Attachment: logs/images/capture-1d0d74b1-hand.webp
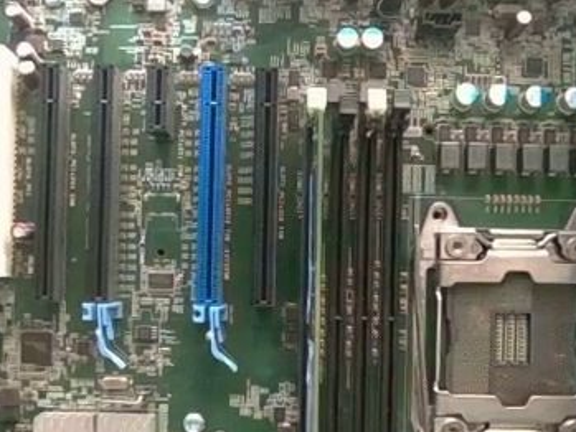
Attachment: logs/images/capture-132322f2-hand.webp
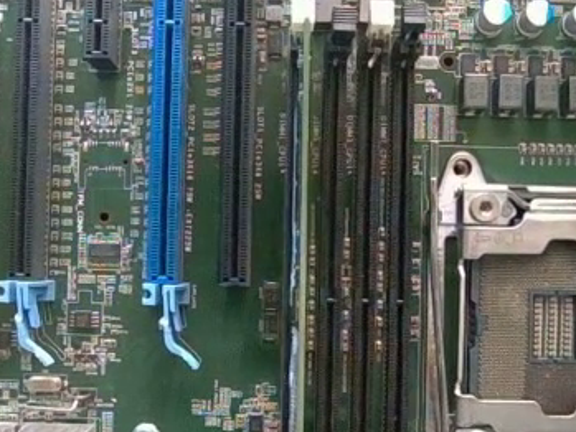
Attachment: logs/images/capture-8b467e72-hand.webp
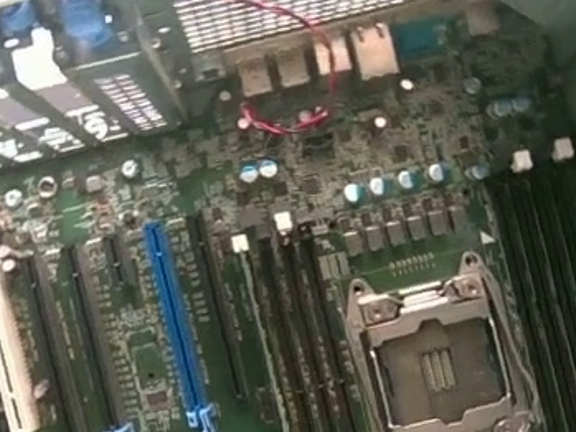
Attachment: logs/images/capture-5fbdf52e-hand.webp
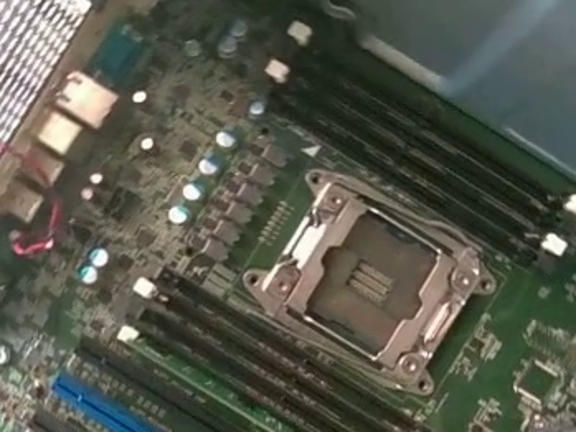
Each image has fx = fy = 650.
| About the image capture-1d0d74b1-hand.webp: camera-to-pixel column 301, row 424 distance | 9.5 inches |
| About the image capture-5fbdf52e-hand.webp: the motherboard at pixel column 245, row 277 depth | 12.0 inches |
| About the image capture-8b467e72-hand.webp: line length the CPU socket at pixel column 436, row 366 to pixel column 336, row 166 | 4.3 inches |
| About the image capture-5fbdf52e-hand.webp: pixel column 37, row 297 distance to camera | 11.9 inches |
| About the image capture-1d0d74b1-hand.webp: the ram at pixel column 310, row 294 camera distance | 9.4 inches |
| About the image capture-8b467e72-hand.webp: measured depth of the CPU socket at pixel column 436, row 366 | 12.2 inches |
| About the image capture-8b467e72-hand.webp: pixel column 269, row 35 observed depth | 11.3 inches |
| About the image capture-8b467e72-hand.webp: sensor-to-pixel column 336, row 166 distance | 12.6 inches |
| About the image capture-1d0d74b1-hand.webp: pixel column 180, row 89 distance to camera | 10.1 inches |
